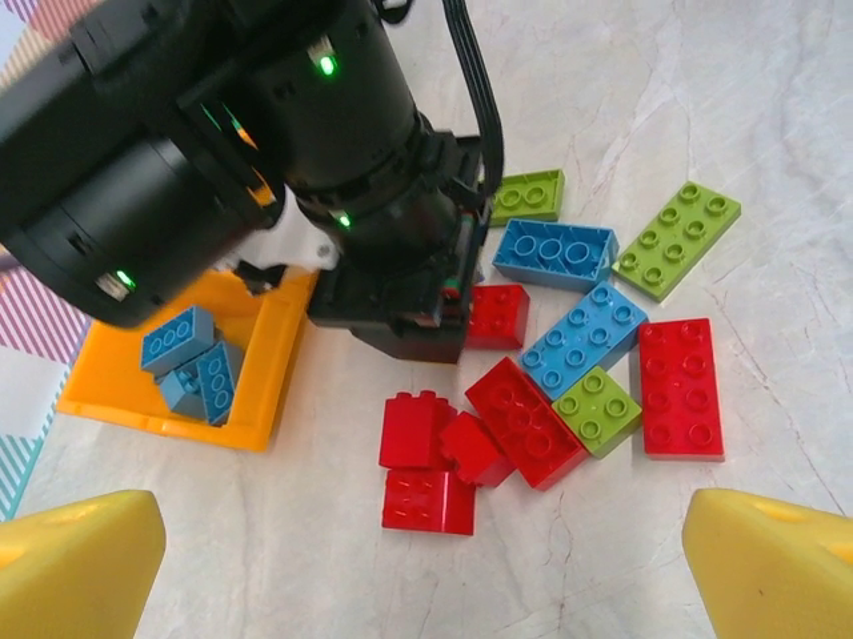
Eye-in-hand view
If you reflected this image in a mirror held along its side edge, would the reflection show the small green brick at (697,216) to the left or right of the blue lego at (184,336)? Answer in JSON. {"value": "left"}
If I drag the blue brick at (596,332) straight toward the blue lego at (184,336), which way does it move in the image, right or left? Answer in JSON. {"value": "left"}
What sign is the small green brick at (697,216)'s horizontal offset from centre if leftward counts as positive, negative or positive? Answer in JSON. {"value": "negative"}
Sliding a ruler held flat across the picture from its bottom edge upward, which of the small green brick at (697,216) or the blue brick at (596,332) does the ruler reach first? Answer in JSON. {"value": "the blue brick"}
